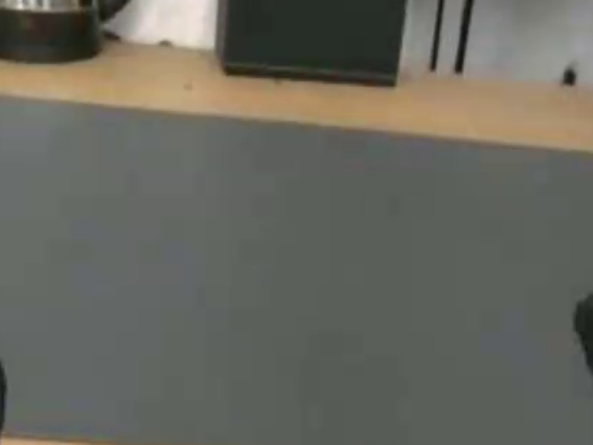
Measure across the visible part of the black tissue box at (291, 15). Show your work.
Physical size ≈ 20.9 cm
Opposite edges: (217, 9), (403, 24)
Apparent size = √((403 - 217)² + (24 - 9)²) = 187 px
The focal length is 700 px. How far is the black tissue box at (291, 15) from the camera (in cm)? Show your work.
Depth = focal length × physical size / apparent size = 700 × 20.9 / 187 = 78.2 cm
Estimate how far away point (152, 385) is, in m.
0.30
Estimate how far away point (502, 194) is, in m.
0.53
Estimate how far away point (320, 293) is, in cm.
38.1
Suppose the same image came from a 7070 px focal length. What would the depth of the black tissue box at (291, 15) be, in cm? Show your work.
Depth = focal length × physical size / apparent size = 7070 × 20.9 / 187 = 790.2 cm
